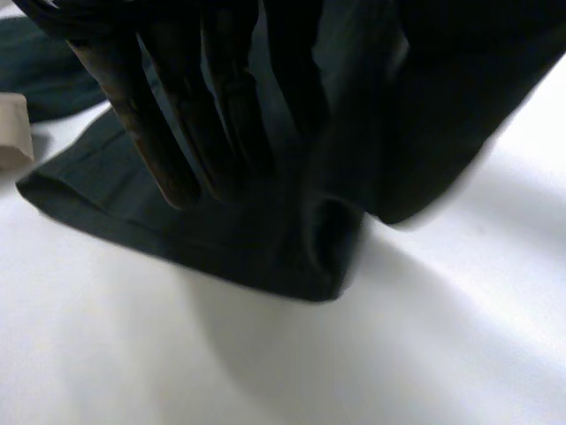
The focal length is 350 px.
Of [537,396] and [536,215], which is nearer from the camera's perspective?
[537,396]

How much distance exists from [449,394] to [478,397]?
12 millimetres

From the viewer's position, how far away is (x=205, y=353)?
165mm

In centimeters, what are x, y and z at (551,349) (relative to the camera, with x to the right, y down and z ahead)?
(12.0, 6.0, 15.5)

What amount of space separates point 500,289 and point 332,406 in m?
0.100

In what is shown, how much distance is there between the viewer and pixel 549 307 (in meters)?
0.165

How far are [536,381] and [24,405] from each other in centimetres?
22.7

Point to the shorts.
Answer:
(222,240)

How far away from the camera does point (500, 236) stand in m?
0.186

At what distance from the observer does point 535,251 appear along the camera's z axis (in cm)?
18.0

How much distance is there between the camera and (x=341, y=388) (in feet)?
0.496

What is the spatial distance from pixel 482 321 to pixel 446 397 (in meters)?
0.040

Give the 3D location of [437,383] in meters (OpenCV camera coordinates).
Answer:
(0.067, 0.073, 0.150)

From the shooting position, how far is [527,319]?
0.533ft

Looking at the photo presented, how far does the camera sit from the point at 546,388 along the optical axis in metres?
0.147

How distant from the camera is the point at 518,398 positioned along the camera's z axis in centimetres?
14.5
